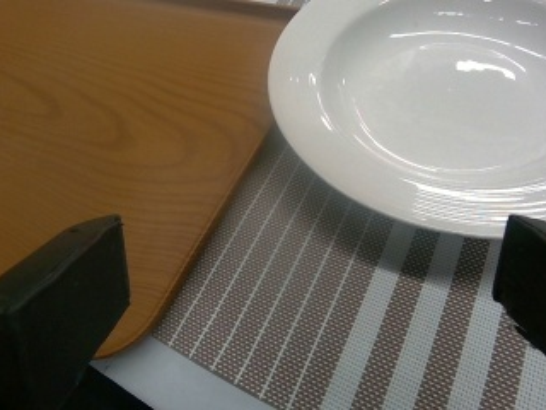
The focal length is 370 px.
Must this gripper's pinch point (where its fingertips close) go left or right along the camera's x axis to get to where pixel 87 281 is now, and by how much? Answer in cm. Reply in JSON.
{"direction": "left", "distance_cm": 4.6}

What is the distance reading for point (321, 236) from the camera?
195 mm

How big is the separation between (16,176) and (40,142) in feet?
0.097

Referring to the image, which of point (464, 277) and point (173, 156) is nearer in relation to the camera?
point (464, 277)

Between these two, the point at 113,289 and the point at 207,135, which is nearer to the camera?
the point at 113,289

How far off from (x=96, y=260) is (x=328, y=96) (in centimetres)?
17.3

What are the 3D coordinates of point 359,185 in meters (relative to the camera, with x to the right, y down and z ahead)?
(0.040, -0.009, 0.171)

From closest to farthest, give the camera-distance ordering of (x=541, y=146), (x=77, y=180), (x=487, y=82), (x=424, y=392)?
(x=424, y=392) < (x=541, y=146) < (x=487, y=82) < (x=77, y=180)

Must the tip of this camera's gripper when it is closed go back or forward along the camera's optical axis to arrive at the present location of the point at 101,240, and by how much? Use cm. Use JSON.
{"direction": "back", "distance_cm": 3.6}

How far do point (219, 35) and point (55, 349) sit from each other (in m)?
0.279

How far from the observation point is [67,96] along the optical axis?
0.285 meters

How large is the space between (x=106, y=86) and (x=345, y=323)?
0.803 ft

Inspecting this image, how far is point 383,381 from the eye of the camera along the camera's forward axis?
0.511ft

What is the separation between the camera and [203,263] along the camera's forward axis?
197 millimetres

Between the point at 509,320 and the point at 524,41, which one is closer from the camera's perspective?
the point at 509,320

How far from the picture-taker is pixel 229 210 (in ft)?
0.696

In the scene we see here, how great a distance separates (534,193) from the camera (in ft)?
0.539

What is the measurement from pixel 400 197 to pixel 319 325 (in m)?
0.069

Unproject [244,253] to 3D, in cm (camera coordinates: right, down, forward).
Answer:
(-1.5, 2.6, 19.7)

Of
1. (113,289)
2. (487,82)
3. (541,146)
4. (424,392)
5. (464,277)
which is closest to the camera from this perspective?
(113,289)

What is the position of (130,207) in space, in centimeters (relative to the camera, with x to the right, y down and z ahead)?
(-8.5, 0.2, 22.3)

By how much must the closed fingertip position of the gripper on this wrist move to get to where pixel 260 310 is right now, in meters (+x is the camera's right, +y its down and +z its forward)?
(-0.016, 0.044, 0.067)

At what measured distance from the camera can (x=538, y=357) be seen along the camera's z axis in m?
0.151

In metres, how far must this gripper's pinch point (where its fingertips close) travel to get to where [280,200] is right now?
0.098

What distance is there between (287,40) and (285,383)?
19.1 cm

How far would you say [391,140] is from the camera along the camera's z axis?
0.209m

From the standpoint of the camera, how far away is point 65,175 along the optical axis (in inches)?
9.63
